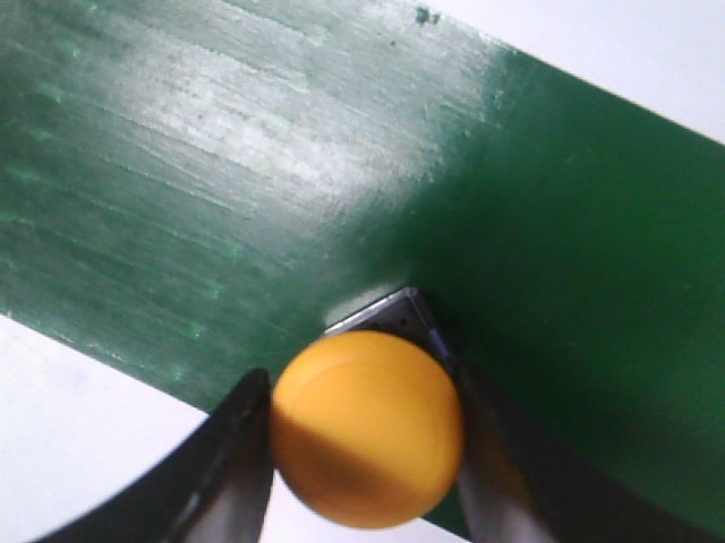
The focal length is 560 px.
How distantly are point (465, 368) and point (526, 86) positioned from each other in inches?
3.98

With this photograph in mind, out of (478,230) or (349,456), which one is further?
(478,230)

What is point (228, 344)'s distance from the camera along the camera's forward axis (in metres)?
0.18

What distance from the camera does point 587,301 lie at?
0.18 metres

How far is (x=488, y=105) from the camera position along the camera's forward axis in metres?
0.17

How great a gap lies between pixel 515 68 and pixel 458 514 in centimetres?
14.4

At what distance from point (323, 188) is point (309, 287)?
3.3 cm

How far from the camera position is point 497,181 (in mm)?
175

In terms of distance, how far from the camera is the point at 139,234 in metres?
0.18

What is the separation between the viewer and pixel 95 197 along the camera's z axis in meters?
0.18

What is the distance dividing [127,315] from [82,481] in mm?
132

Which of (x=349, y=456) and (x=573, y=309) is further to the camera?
(x=573, y=309)

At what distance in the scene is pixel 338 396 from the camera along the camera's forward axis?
0.10 m

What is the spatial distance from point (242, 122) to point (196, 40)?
0.03 m

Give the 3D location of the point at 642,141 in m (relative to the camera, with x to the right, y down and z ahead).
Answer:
(0.086, -0.035, 0.171)

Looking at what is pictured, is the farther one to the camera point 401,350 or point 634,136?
point 634,136

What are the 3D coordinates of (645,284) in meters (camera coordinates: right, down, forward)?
(0.089, 0.008, 0.175)

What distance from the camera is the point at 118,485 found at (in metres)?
0.27

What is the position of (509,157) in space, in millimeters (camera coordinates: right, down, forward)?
(47, -31, 174)

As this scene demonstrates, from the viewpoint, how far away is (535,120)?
6.78 inches

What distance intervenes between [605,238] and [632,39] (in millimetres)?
112
